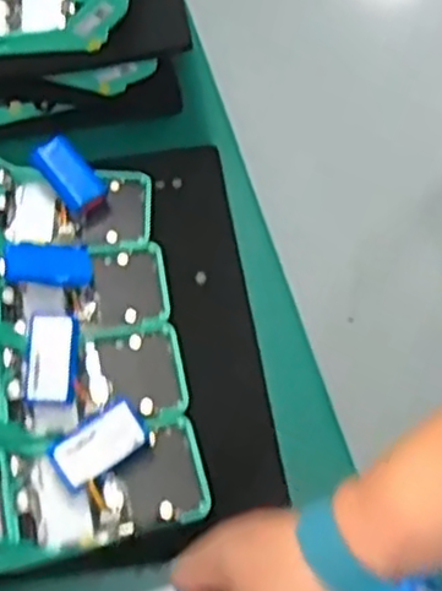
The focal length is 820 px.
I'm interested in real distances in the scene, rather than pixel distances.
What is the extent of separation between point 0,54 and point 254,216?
255mm

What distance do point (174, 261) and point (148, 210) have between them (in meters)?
0.052

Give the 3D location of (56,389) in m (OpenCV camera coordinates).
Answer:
(-0.120, 0.068, 0.600)

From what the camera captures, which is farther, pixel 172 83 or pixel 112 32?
pixel 172 83

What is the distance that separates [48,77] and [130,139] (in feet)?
0.338

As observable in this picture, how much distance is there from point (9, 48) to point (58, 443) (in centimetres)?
32.3

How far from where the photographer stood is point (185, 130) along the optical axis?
768 mm

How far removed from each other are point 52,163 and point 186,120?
14.2 cm

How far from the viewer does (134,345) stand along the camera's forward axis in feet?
2.079

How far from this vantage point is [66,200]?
2.263 ft

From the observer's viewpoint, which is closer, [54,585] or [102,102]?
[54,585]

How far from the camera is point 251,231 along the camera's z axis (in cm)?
71.5

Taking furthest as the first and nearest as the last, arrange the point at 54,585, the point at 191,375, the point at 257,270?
the point at 257,270 → the point at 191,375 → the point at 54,585

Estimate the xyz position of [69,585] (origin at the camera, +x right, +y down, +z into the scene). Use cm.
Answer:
(-10.3, 19.6, 56.5)

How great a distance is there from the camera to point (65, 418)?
23.57 inches

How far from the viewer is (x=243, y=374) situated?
2.113 feet

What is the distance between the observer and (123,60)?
68.7 centimetres

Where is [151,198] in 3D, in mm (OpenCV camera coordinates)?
(-61, -84, 708)

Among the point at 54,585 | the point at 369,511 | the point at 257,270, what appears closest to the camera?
the point at 369,511

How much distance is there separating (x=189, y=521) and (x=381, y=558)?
8.36 inches

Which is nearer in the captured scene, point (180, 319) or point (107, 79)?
point (180, 319)

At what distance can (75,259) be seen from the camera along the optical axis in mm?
649

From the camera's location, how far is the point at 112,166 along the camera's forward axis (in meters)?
0.730
